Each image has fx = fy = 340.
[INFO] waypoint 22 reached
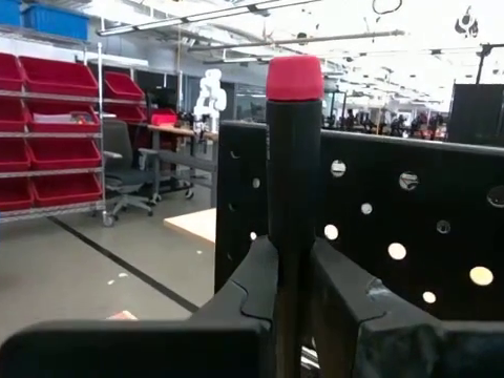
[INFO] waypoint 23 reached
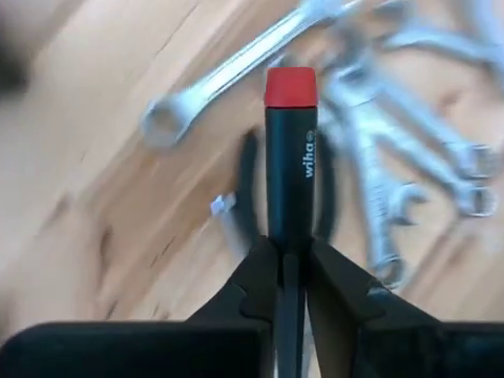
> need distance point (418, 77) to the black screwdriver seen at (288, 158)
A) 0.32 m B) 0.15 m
B)
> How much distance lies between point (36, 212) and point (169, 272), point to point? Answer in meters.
0.06 m
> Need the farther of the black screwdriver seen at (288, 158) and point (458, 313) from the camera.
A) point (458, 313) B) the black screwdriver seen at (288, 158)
A)
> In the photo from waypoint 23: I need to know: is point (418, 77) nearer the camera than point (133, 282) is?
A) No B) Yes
A)
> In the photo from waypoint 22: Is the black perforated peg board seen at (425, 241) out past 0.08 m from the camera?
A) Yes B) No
A)
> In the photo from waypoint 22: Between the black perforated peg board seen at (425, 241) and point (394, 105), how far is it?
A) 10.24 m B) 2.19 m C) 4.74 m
C)
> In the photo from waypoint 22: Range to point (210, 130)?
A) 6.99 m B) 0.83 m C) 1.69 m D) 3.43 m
D)
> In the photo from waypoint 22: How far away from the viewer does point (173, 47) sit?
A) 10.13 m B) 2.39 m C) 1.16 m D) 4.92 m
D)
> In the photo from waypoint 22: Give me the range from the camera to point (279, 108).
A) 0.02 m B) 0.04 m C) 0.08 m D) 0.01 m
C)
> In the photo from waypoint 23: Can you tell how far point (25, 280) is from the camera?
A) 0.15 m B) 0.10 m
A)
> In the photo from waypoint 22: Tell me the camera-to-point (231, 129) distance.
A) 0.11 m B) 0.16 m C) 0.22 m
B)
